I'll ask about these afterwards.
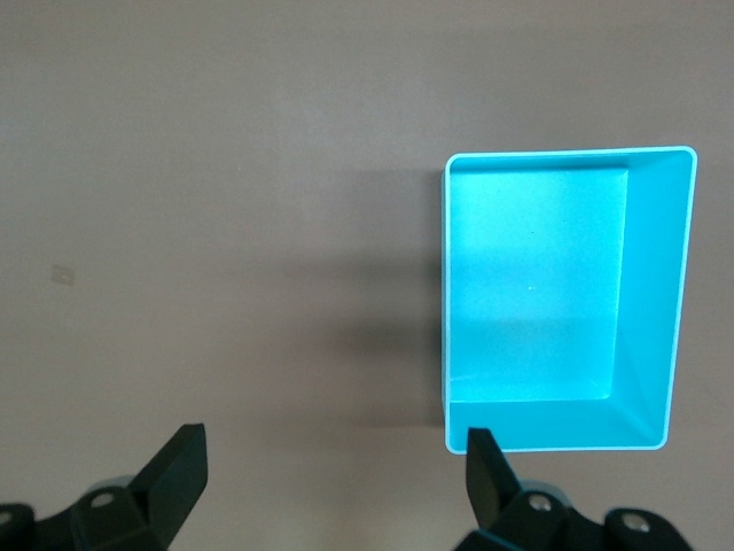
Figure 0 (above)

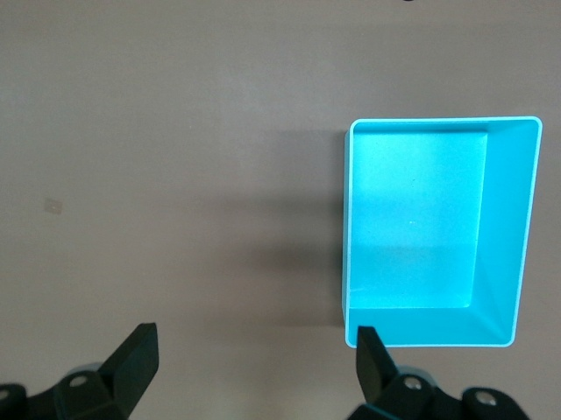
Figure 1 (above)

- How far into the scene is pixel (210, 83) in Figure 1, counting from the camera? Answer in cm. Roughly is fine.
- Looks like 51cm.
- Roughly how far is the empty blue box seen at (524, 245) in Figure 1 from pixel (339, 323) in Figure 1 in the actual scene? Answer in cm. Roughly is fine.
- Straight line: 30cm.
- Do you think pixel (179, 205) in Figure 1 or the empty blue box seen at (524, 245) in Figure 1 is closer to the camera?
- Going with the empty blue box seen at (524, 245) in Figure 1.
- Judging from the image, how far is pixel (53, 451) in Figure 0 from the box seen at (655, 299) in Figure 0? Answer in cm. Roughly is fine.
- Close to 79cm.
